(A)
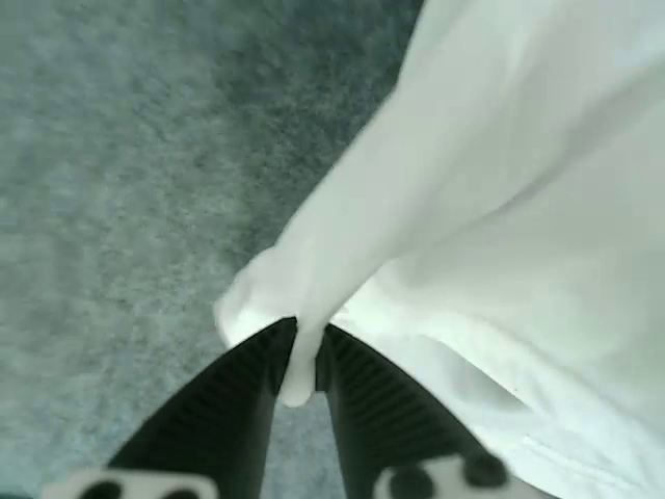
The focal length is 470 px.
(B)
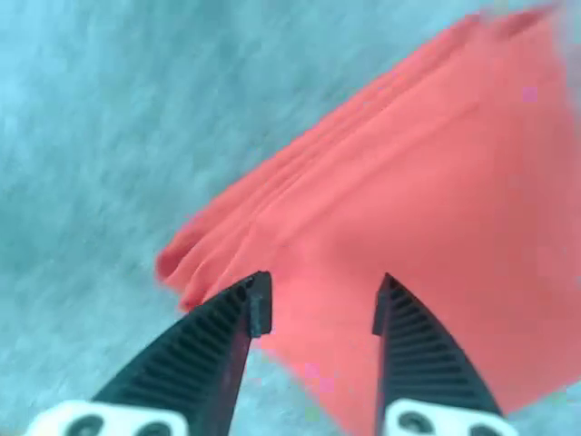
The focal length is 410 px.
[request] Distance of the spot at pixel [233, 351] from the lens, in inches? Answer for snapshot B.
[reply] About 3.9in
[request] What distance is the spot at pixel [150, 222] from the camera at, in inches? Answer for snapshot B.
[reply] About 7.2in
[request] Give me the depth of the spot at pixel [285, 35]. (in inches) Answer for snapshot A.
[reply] About 6.3in
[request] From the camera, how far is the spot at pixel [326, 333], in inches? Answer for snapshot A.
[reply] About 5.1in
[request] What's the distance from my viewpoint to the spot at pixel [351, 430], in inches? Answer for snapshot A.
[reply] About 3.7in
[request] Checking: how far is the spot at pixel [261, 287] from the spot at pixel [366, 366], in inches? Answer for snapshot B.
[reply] About 4.7in
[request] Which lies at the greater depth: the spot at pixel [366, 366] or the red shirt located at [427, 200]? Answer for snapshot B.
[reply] The spot at pixel [366, 366]
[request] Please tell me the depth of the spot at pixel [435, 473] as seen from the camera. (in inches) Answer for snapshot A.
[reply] About 2.9in
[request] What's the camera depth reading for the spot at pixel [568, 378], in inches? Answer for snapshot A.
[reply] About 5.9in
